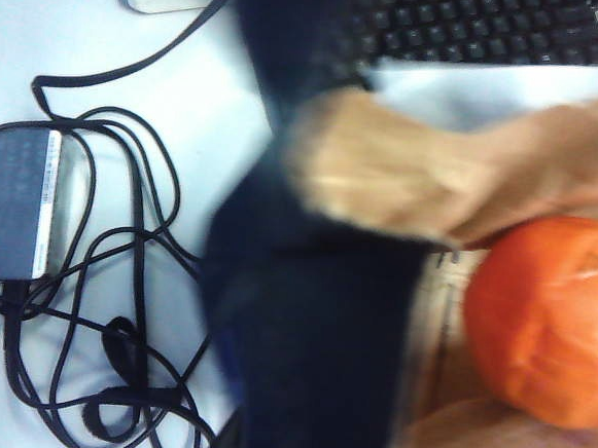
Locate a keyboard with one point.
(489,22)

